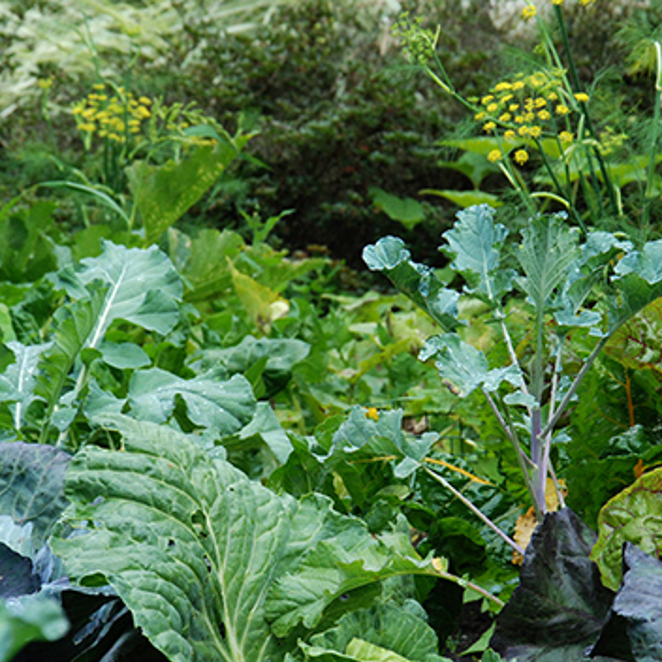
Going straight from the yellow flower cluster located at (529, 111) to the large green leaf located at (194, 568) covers 0.96 metres.
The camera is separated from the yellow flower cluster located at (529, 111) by 1.91 metres.
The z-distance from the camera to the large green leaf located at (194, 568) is 1.25 metres.
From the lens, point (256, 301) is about 2.40 metres away.
